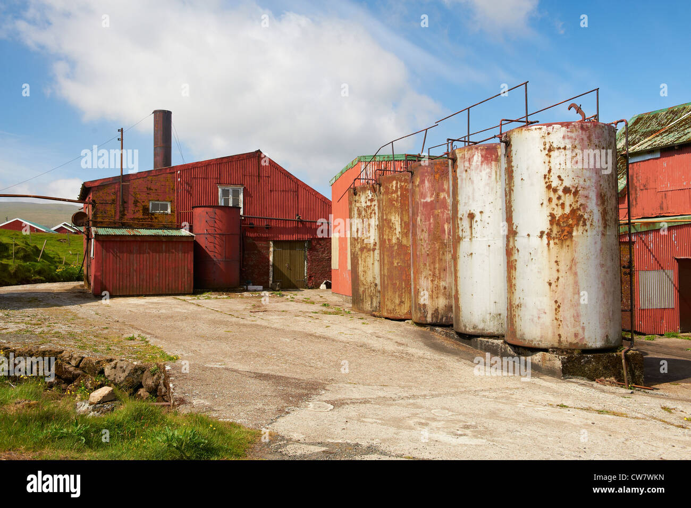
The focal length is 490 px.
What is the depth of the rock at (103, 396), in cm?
685.2
